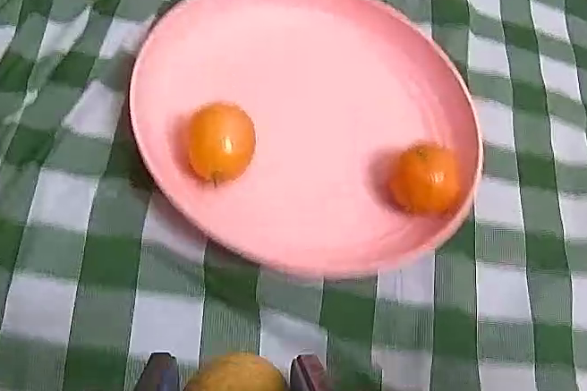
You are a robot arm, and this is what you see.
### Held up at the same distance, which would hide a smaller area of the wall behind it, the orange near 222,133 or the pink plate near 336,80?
The orange.

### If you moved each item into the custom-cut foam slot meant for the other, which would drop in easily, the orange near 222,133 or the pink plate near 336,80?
The orange.

